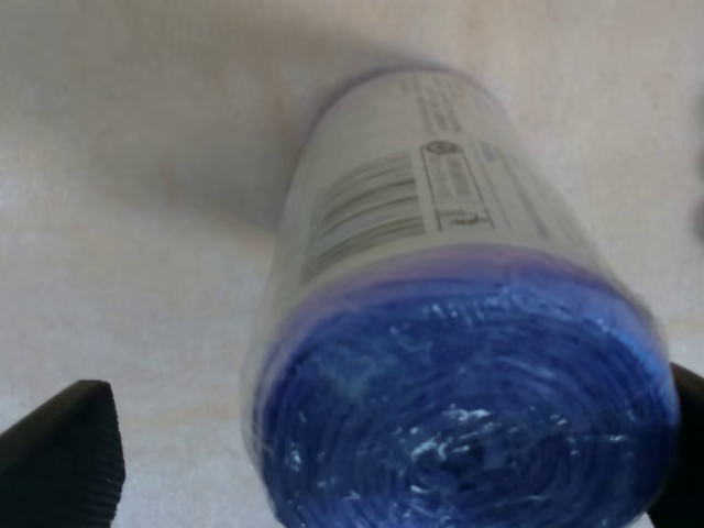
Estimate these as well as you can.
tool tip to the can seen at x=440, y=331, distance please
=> 4.2 centimetres
